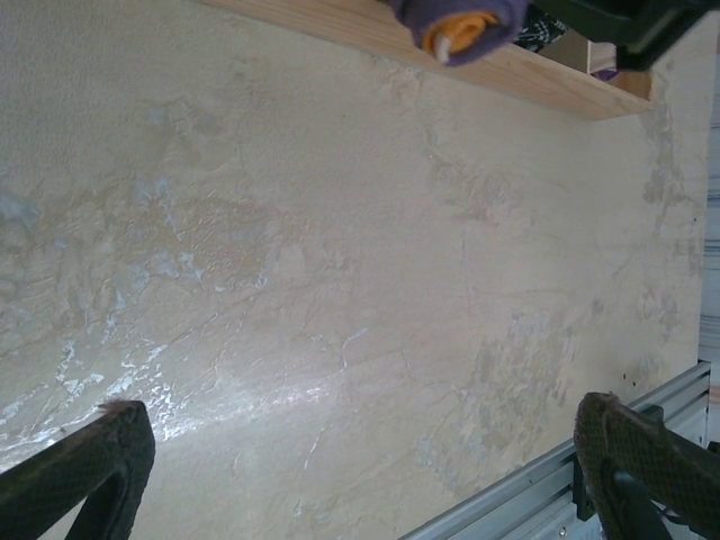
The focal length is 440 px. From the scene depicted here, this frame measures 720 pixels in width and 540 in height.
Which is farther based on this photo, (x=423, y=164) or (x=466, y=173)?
(x=466, y=173)

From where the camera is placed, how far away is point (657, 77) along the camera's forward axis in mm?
483

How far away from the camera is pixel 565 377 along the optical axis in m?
0.40

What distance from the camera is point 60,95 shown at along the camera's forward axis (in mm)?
162

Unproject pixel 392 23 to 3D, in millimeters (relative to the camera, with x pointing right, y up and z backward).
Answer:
(17, 116, -207)

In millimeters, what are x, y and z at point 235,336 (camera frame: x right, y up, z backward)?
(-57, -33, -210)

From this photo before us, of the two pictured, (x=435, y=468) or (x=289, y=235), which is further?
(x=435, y=468)

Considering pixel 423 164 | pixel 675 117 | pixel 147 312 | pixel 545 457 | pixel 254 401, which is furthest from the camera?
pixel 675 117

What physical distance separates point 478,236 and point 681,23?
0.17 metres

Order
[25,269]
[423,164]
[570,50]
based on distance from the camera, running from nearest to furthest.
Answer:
[25,269]
[423,164]
[570,50]

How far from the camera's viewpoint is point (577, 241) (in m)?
0.40

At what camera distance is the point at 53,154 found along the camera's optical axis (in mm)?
162

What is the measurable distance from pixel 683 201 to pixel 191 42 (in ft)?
2.02

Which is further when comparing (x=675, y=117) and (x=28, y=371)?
(x=675, y=117)

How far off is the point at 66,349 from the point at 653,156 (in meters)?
0.57

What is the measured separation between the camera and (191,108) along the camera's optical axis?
0.19 metres

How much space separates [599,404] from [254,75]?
0.636 ft

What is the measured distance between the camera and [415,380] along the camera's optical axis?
0.28 meters

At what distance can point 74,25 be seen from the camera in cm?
16.4

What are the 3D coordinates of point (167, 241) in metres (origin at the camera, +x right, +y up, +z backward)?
(-0.081, 0.011, -0.188)

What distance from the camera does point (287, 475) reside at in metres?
0.23

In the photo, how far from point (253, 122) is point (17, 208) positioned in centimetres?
10.2

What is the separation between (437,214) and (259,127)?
13.0 cm
